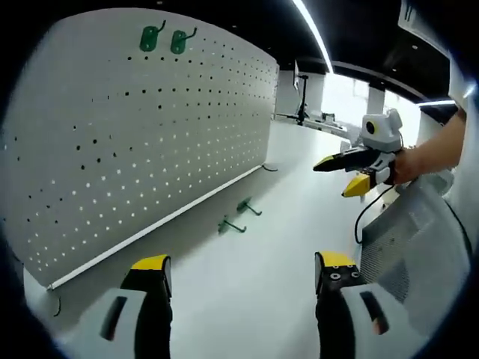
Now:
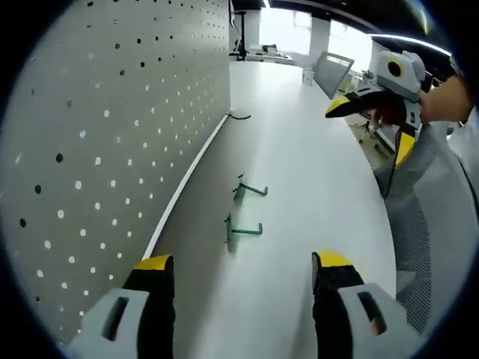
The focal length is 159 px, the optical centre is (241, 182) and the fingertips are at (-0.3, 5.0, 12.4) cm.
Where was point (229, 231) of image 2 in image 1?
[224, 222]
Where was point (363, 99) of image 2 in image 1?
[346, 156]
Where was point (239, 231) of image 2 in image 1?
[231, 225]
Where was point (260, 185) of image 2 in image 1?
[259, 209]
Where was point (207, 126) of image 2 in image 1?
[235, 169]
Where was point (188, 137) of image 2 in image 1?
[216, 171]
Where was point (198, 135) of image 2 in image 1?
[225, 172]
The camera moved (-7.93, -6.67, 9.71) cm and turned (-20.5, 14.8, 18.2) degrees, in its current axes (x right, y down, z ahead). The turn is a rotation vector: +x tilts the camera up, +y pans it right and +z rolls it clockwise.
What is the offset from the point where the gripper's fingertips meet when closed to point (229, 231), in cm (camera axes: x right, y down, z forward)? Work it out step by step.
Match in image 1: (224, 222)
Lens distortion: small
With the camera's turn undone = (224, 222) rotated by (20.5, -14.8, -18.2) degrees = (187, 176)
Parallax in y = 176 - 231 = -55 px
Pixels from centre = 176 - 182 = -6 px
Depth = (focal length × move down - pixels from centre × move ahead) / parallax = (159 × (-6.67) - (-6) × 9.71) / (-55) = (-1060.53 - (-58.26)) / (-55) = -1002.27 / (-55) = 18.2 cm
Right of the camera ≈ -1.4 cm
Down from the camera ≈ 5.8 cm
From the fingertips = (right, down, depth) - fingertips = (-1.4, 5.8, 18.2) - (-0.3, 5.0, 12.4) = (-1.1, 0.8, 5.8) cm
If I closed now, would that point be between the fingertips? no
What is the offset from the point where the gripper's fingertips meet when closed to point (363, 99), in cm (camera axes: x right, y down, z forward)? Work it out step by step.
Match in image 1: (346, 156)
Lens distortion: too large to triangulate
Estimated depth ≈ 15.7 cm
Right of the camera ≈ 18.0 cm
Down from the camera ≈ -12.2 cm
From the fingertips = (right, down, depth) - fingertips = (18.0, -12.2, 15.7) - (-0.3, 5.0, 12.4) = (18.3, -17.2, 3.3) cm
If I closed now, would that point be between the fingertips? no
